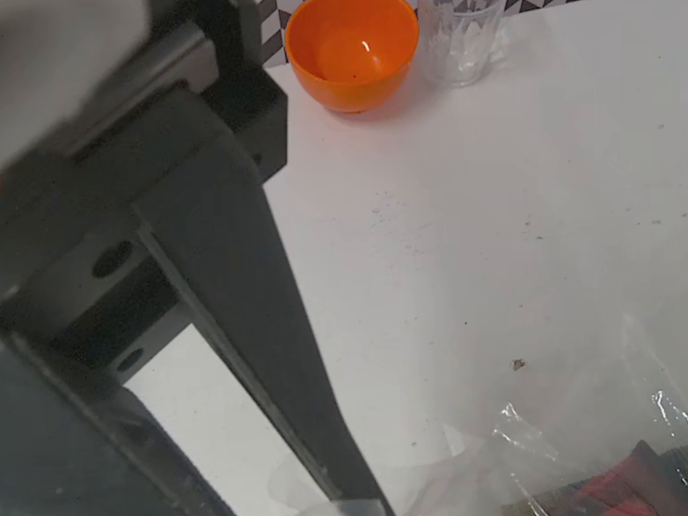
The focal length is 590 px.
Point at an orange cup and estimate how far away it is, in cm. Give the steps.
Pixel: (353, 33)
Opposite edges: (286, 48), (415, 48)
Size in the image = 415 - 286 = 129 px
True size: about 11.5 cm
Distance from the camera = focal length * true size / size in the image = 590 * 11.5 / 129 = 52.6 cm
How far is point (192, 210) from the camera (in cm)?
9.3
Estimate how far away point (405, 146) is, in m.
0.523
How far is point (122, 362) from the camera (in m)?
0.115
